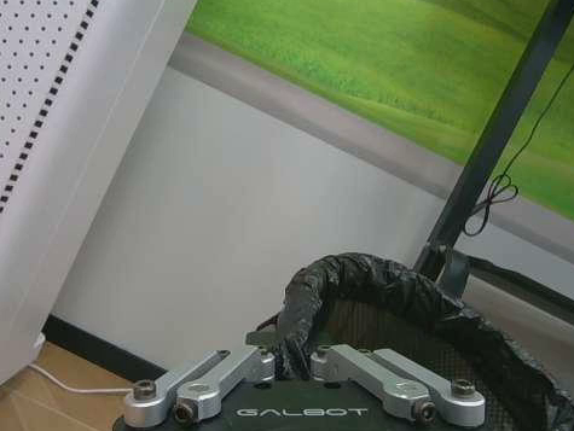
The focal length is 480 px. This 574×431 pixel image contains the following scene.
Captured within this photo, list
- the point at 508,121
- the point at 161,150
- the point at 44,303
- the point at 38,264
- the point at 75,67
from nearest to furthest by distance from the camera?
1. the point at 75,67
2. the point at 38,264
3. the point at 44,303
4. the point at 508,121
5. the point at 161,150

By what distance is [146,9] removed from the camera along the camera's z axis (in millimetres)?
617

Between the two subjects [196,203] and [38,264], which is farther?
[196,203]

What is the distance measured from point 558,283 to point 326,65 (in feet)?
2.359

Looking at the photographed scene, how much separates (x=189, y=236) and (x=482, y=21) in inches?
31.74

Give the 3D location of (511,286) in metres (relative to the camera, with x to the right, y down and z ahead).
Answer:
(0.398, 0.127, 0.857)

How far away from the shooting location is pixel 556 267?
1104mm

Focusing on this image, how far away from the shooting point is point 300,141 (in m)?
1.069

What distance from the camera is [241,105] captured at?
3.482 ft

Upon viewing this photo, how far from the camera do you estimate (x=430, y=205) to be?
3.565 feet

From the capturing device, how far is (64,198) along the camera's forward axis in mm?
639

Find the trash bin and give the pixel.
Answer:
(442, 347)

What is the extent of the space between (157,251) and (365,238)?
18.50 inches

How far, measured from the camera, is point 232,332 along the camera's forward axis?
107.5 cm

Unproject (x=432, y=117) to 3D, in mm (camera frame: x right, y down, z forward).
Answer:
(321, -217, 1081)

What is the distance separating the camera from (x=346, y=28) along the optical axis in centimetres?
106.7

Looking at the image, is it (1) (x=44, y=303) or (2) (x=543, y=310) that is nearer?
(1) (x=44, y=303)

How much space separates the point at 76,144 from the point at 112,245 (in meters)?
0.503
